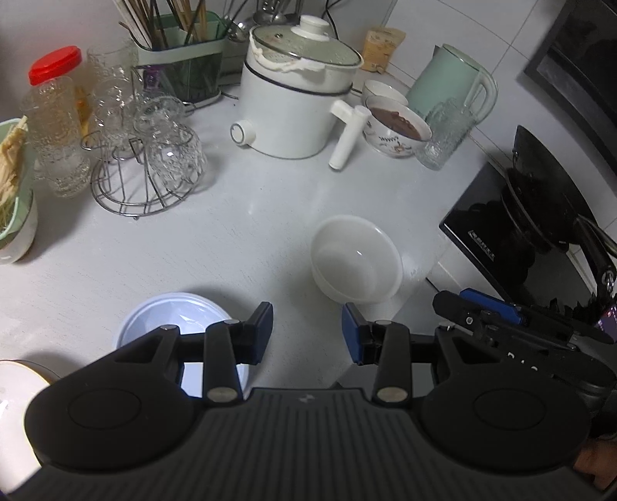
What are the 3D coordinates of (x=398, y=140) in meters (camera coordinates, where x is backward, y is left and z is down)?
(-0.481, -0.162, -0.183)

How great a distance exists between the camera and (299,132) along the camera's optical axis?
40.8cm

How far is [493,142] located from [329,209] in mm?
701

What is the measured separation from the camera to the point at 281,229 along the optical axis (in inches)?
14.80

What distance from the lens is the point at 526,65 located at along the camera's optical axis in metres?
0.534

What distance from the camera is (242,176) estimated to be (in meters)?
0.407

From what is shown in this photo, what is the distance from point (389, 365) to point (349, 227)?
0.296 meters

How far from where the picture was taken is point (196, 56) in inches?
14.54

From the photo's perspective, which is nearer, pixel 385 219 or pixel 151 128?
pixel 151 128

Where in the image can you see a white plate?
(14, 389)

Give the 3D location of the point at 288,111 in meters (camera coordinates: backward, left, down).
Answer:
(-0.370, 0.028, -0.181)

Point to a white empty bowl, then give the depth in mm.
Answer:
(357, 261), 381 mm

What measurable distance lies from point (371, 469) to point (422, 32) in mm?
1051

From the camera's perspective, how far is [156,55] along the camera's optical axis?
0.317m

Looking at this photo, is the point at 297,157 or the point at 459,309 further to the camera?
the point at 297,157

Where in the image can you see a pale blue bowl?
(169, 320)

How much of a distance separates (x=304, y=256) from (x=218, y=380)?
0.978ft

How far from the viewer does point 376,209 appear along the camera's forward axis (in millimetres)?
452

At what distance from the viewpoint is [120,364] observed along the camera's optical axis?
0.062m

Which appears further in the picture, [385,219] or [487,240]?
[487,240]
